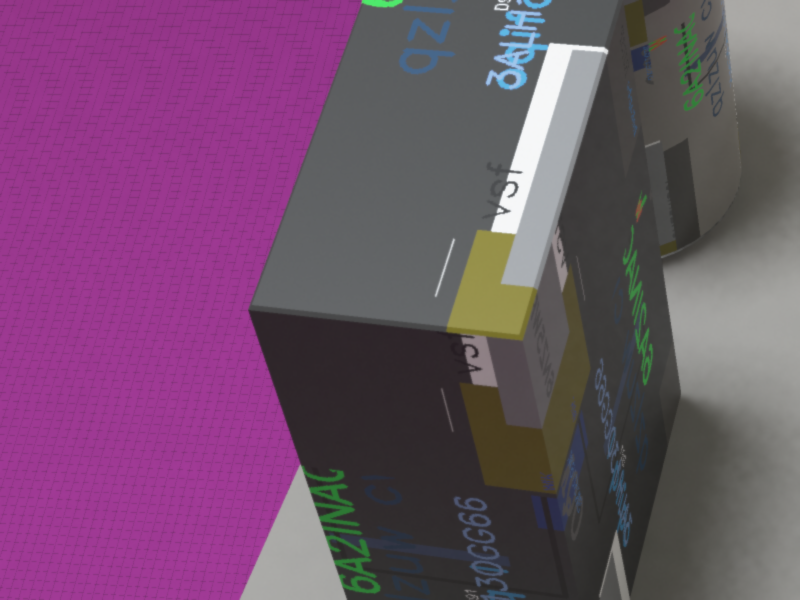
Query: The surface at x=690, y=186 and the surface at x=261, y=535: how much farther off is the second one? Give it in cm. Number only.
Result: 145.1
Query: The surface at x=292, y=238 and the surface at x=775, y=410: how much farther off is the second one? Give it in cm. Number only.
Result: 13.5
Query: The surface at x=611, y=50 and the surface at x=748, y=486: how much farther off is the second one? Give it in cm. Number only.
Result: 9.9
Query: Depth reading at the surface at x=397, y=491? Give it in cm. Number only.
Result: 61.0
